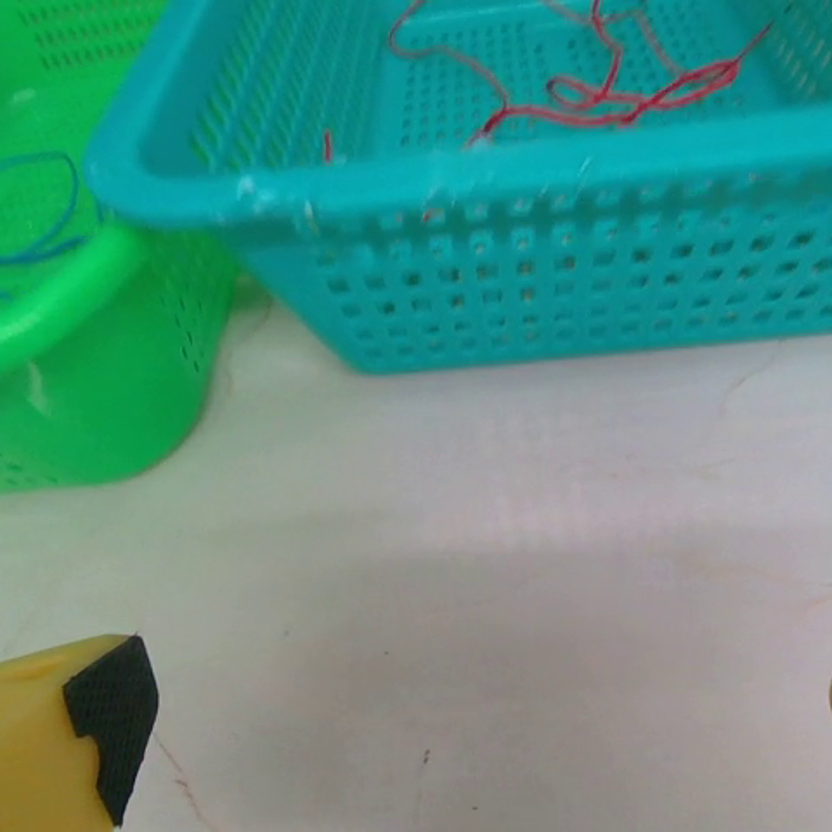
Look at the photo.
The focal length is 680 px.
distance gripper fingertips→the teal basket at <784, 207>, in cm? About 13.3 centimeters from the teal basket at <784, 207>.
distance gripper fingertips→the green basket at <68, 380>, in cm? About 14.5 centimeters from the green basket at <68, 380>.
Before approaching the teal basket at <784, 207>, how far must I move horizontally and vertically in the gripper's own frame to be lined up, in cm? You'd move 7.2 centimeters to the right and 4.6 centimeters up.
